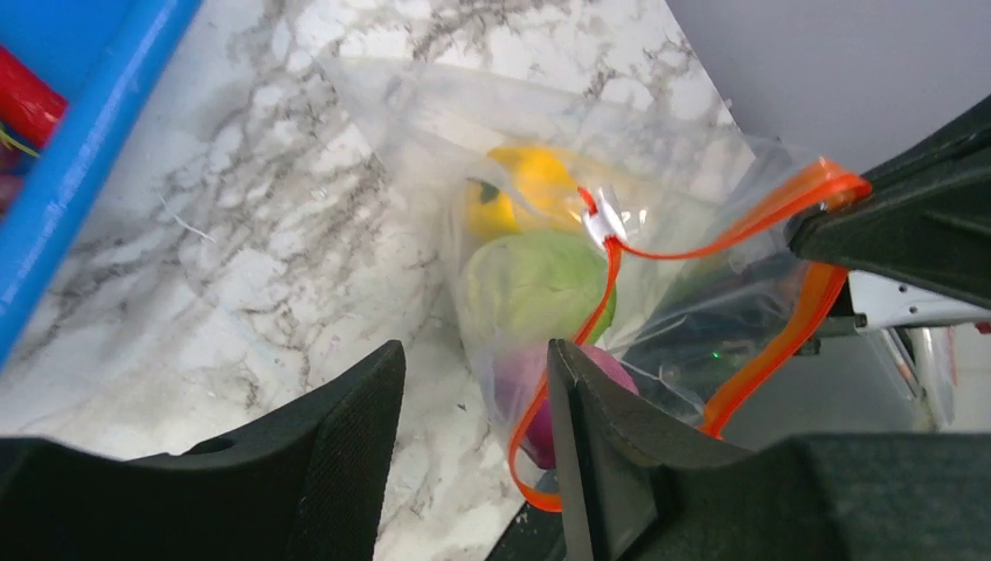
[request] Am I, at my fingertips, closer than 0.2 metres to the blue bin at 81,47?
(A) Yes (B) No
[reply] (B)
